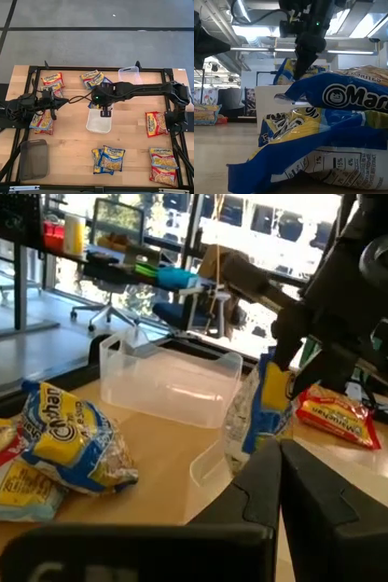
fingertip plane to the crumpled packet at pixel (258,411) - 15.0 cm
